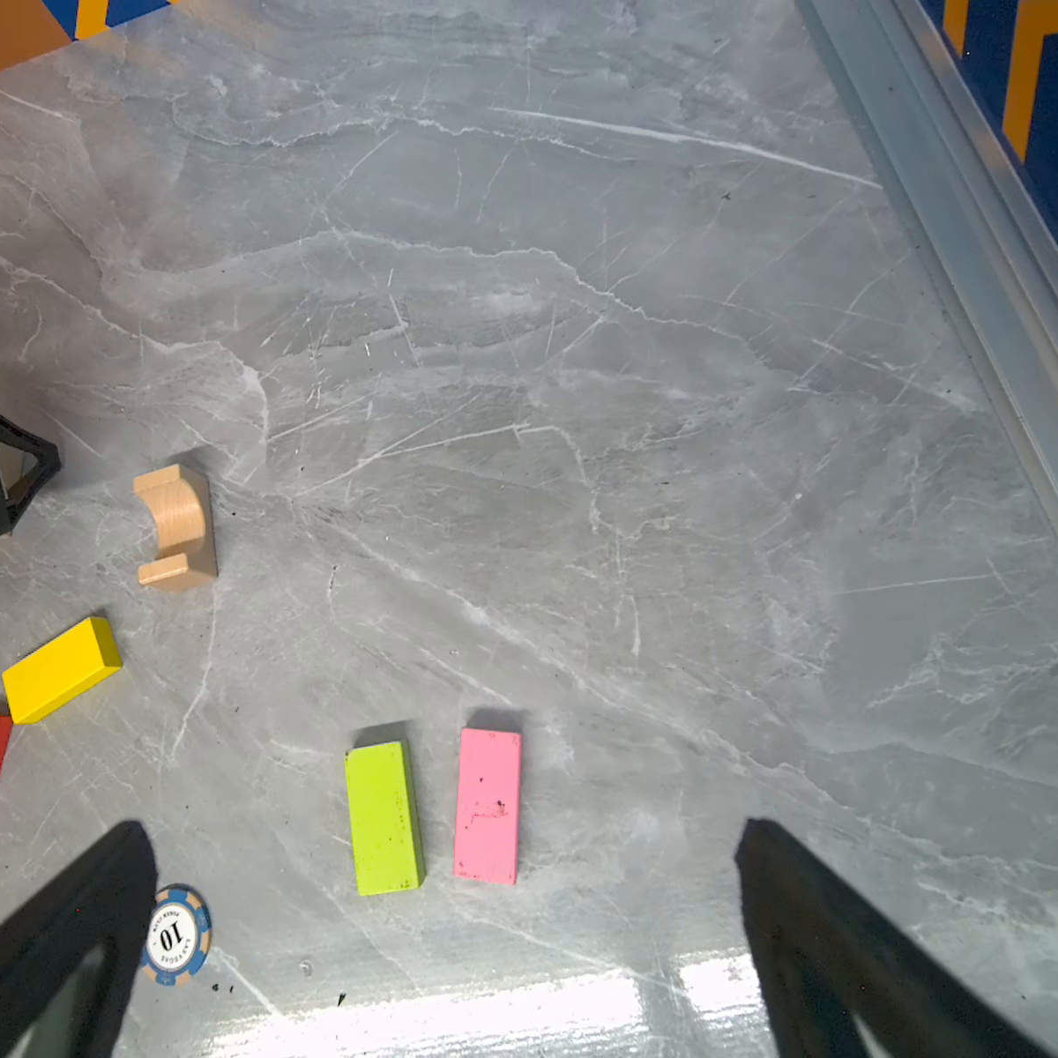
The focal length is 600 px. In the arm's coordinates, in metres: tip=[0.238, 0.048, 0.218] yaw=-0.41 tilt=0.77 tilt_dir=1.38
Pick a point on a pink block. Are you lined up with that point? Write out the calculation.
Pink block: at (489, 765)
Where the gripper would land, going straight down: (527, 744)
Gap right in the picture ~ -0.017 m
Gap up in the picture ~ -0.008 m
Picture right, in the arm's axes = (cos(yaw), sin(yaw)) = (cos(-0.41), sin(-0.41)) = (0.917, -0.399)
Picture up, in the arm's axes = (-sin(yaw), cos(yaw)) = (0.399, 0.917)
Move = gap right * picture right + gap up * picture up = -0.017 * (0.917, -0.399) + (-0.008) * (0.399, 0.917) = (-0.019, -0.001) m
Target = tip + move = (0.238, 0.048) + (-0.019, -0.001) = (0.219, 0.047) m
Distance to move = sqrt((-0.019)**2 + (-0.001)**2) = 0.019 m
Lined up (within 0.02 m)? 0.019 < 0.02, so yes
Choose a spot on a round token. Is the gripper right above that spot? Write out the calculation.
Round token: at (177, 935)
Where the gripper would land, going straight down: (527, 744)
Gap right in the picture ~ -0.177 m
Gap up in the picture ~ -0.085 m
Picture right, in the arm's axes = (cos(yaw), sin(yaw)) = (cos(-0.41), sin(-0.41)) = (0.917, -0.399)
Picture up, in the arm's axes = (-sin(yaw), cos(yaw)) = (0.399, 0.917)
Move = gap right * picture right + gap up * picture up = -0.177 * (0.917, -0.399) + (-0.085) * (0.399, 0.917) = (-0.196, -0.007) m
Target = tip + move = (0.238, 0.048) + (-0.196, -0.007) = (0.042, 0.041) m
Distance to move = sqrt((-0.196)**2 + (-0.007)**2) = 0.196 m
Lined up (within 0.02 m)? 0.196 >= 0.02, so no
